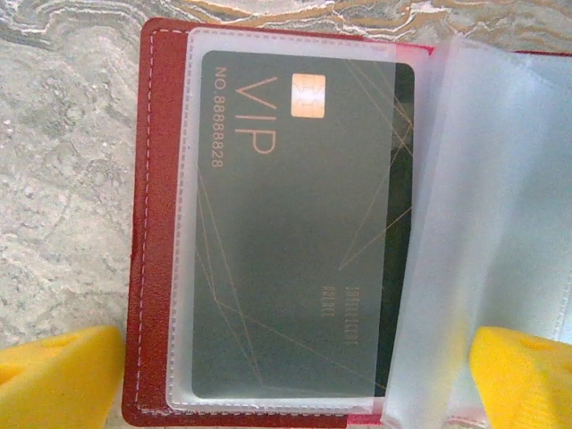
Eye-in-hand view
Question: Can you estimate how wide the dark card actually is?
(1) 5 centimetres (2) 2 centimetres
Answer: 1

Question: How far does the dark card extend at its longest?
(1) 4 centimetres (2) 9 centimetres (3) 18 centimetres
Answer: 2

